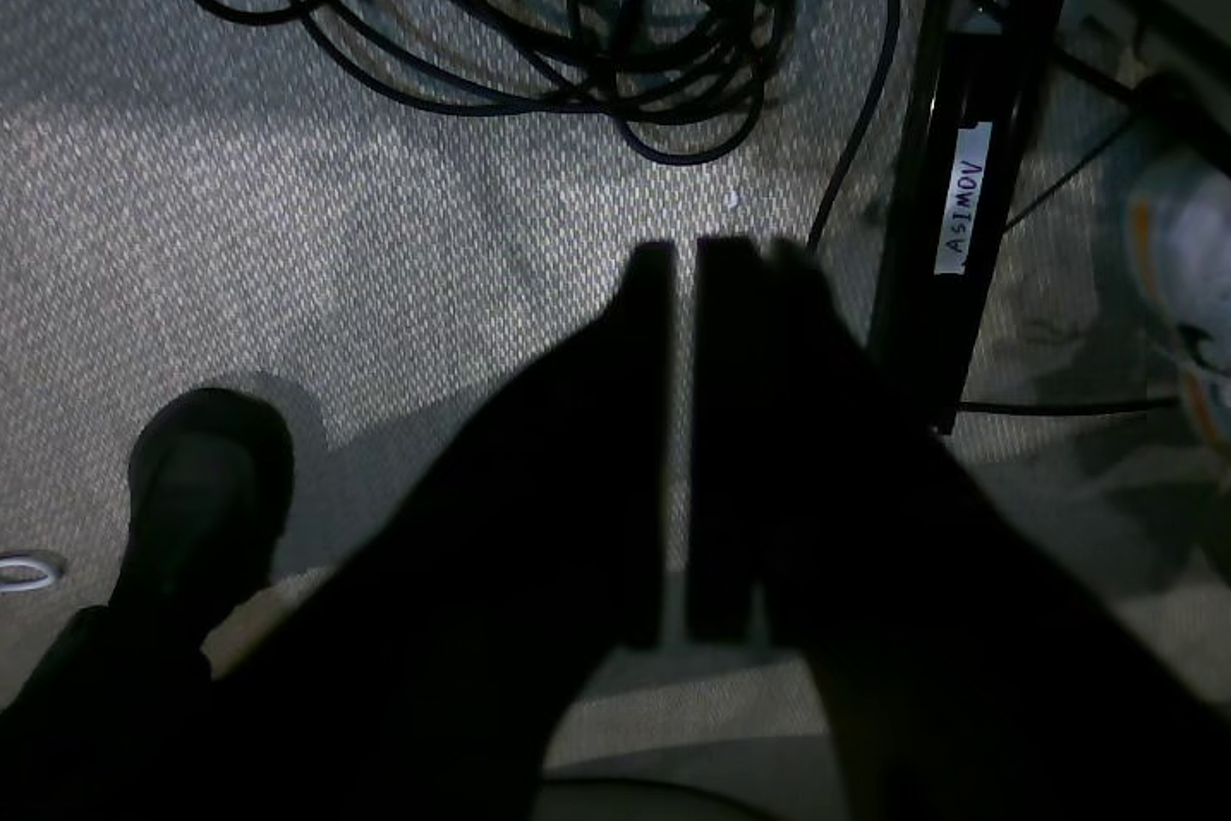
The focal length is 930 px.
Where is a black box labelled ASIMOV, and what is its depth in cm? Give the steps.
Pixel: (974, 201)
Edges: (897, 173), (1010, 204)
Size in pixels = √((1010 - 897)² + (204 - 173)²) = 117 px
True size ≈ 7.8 cm
Distance from the camera = focal length × true size / size in pixels = 930 × 7.8 / 117 = 62.0 cm
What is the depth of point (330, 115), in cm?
66.0
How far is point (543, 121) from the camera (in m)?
0.658
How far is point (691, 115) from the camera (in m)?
0.648
